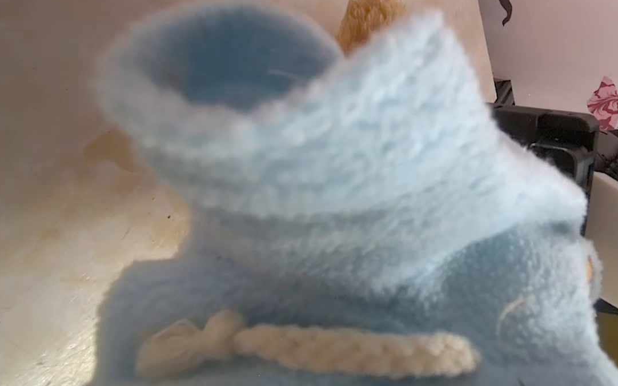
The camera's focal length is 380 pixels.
From the look of it, pixel (10, 351) is eight inches from the camera.
The range from the camera to pixel (79, 236) is nine inches.
From the lens, pixel (580, 48) is about twenty-two inches away.
Pixel (28, 171) appears at a camera distance of eight inches.
